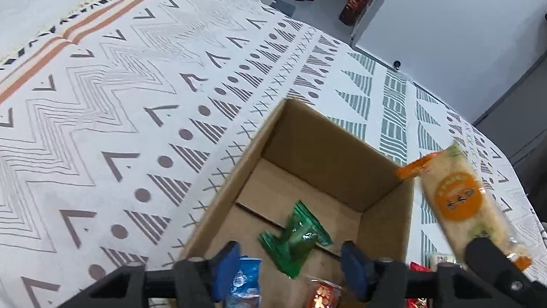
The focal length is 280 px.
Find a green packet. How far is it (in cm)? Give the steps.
Position in the image: (295, 239)
Endpoints: (272, 260), (317, 221)
Apparent span = √((317 - 272)² + (260 - 221)²) = 60 px
Actual span ≈ 5.9 cm
Depth = focal length · actual span / apparent span = 280 · 5.9 / 60 = 27.5 cm
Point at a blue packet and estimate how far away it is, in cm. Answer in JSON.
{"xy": [243, 290], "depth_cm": 20.9}
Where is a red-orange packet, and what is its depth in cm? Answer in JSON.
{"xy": [321, 301], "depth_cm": 23.6}
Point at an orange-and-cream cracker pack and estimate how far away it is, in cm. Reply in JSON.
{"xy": [463, 199], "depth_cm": 14.3}
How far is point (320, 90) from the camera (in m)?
0.45
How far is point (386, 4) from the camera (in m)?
1.19
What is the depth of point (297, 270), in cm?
26.3
